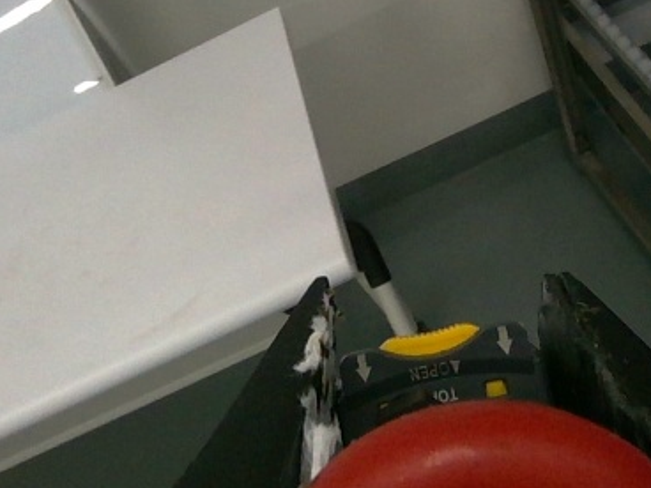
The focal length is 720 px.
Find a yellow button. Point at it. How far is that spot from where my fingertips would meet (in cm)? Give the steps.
Where the fingertips would meet: at (445, 305), depth ≈ 10.0 cm
Yellow button: at (432, 343), depth ≈ 9.4 cm
Ahead = object depth − fingertip depth = 9.4 − 10.0 = -0.6 cm
Right of the fingertips ≈ -0.2 cm
Down from the fingertips ≈ 0.4 cm
Straight-line distance = √(ahead² + right² + down²) = √((-0.6)² + (-0.2)² + 0.4²) = 0.7 cm
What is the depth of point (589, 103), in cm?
147.1
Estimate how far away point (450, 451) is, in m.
0.07
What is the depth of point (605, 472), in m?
0.07
